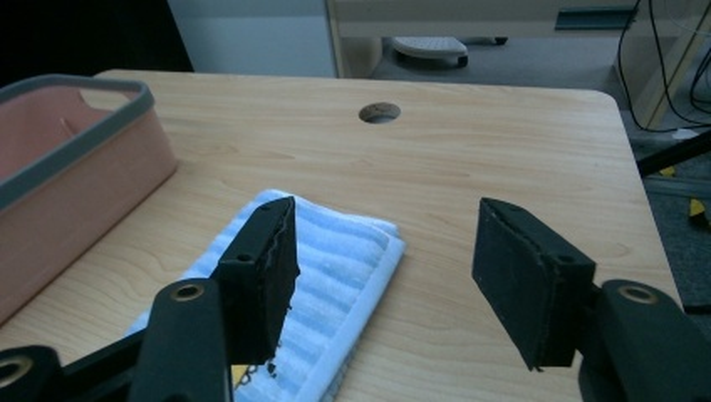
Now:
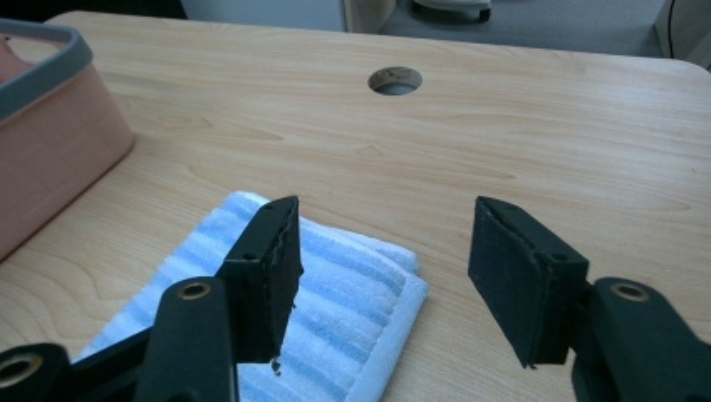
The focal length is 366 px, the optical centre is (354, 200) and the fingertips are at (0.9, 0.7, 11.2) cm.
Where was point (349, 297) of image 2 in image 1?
[350, 251]
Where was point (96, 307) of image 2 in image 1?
[163, 276]
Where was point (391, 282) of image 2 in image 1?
[379, 240]
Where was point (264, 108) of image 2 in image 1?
[277, 136]
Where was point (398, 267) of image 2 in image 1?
[384, 232]
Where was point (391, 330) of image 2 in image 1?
[381, 269]
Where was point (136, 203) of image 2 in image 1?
[183, 207]
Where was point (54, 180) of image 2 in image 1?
[124, 191]
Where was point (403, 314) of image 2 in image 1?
[388, 260]
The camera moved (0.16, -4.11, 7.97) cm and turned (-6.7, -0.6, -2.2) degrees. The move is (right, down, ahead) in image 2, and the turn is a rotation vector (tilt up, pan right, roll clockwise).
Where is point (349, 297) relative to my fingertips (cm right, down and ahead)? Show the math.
Match in image 1: (350, 251)
Lens distortion: small
With the camera's turn undone = (350, 251) rotated by (6.7, 0.6, 2.2) degrees = (353, 208)
Disparity in y = 208 - 297 = -89 px
Pixels from centre = 208 - 200 = 8 px
Depth = (focal length * move down - pixels from centre * move ahead) / disparity = (366 * (-4.11) - 8 * 7.97) / (-89) = (-1504.26 - 63.76) / (-89) = -1568.02 / (-89) = 17.6 cm
Right of the camera = (x - centre x) * depth / focal length = (349 - 354) * 17.6 / 366 = -0.2 cm
Down from the camera = (y - centre y) * depth / focal length = (297 - 200) * 17.6 / 366 = 4.7 cm
From the fingertips = (right, down, depth) - fingertips = (-0.2, 4.7, 17.6) - (0.9, 0.7, 11.2) = (-1.1, 4.0, 6.4) cm
Between the fingers? no
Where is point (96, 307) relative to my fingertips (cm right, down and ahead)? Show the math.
Match in image 1: (163, 276)
Lens distortion: small
With the camera's turn undone = (163, 276) rotated by (6.7, 0.6, 2.2) degrees = (169, 225)
Disparity in y = 225 - 307 = -82 px
Pixels from centre = 225 - 200 = 25 px
Depth = (focal length * move down - pixels from centre * move ahead) / disparity = (366 * (-4.11) - 25 * 7.97) / (-82) = (-1504.26 - 199.25) / (-82) = -1703.51 / (-82) = 20.8 cm
Right of the camera ~ -14.9 cm
Down from the camera ~ 6.1 cm
From the fingertips = (right, down, depth) - fingertips = (-14.9, 6.1, 20.8) - (0.9, 0.7, 11.2) = (-15.8, 5.4, 9.6) cm
Between the fingers? no
